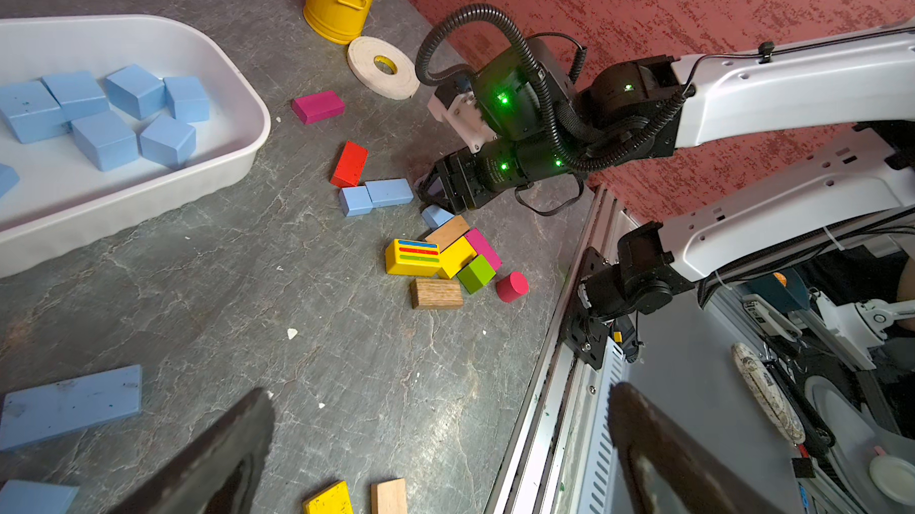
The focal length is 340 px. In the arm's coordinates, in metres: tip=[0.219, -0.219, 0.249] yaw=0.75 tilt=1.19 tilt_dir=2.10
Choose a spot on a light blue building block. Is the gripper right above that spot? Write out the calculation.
Light blue building block: pixel (45, 412)
Spot straight below the gripper: (292, 459)
Gap right in the picture: about -0.150 m
Gap up in the picture: about 0.017 m
Picture right, in the arm's axes = (cos(yaw), sin(yaw)) = (cos(0.75), sin(0.75)) = (0.732, 0.682)
Picture up, in the arm's axes = (-sin(yaw), cos(yaw)) = (-0.682, 0.732)
Move = gap right * picture right + gap up * picture up = -0.150 * (0.732, 0.682) + 0.017 * (-0.682, 0.732) = (-0.121, -0.090) m
Target = tip + move = (0.219, -0.219) + (-0.121, -0.090) = (0.098, -0.309) m
Distance to move = sqrt((-0.121)^2 + (-0.090)^2) = 0.151 m
Lined up (within 0.02 m)? 0.151 >= 0.02, so no
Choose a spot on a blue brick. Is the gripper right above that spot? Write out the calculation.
Blue brick: pixel (79, 94)
Spot straight below the gripper: (292, 459)
Gap right in the picture: about -0.237 m
Gap up in the picture: about 0.227 m
Picture right, in the arm's axes = (cos(yaw), sin(yaw)) = (cos(0.75), sin(0.75)) = (0.732, 0.682)
Picture up, in the arm's axes = (-sin(yaw), cos(yaw)) = (-0.682, 0.732)
Move = gap right * picture right + gap up * picture up = -0.237 * (0.732, 0.682) + 0.227 * (-0.682, 0.732) = (-0.328, 0.005) m
Target = tip + move = (0.219, -0.219) + (-0.328, 0.005) = (-0.109, -0.214) m
Distance to move = sqrt((-0.328)^2 + 0.005^2) = 0.328 m
Lined up (within 0.02 m)? 0.328 >= 0.02, so no
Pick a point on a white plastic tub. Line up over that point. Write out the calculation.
White plastic tub: pixel (62, 42)
Spot straight below the gripper: (292, 459)
Gap right in the picture: about -0.257 m
Gap up in the picture: about 0.256 m
Picture right, in the arm's axes = (cos(yaw), sin(yaw)) = (cos(0.75), sin(0.75)) = (0.732, 0.682)
Picture up, in the arm's axes = (-sin(yaw), cos(yaw)) = (-0.682, 0.732)
Move = gap right * picture right + gap up * picture up = -0.257 * (0.732, 0.682) + 0.256 * (-0.682, 0.732) = (-0.363, 0.012) m
Target = tip + move = (0.219, -0.219) + (-0.363, 0.012) = (-0.144, -0.207) m
Distance to move = sqrt((-0.363)^2 + 0.012^2) = 0.363 m
Lined up already (within 0.02 m)? 0.363 >= 0.02, so no
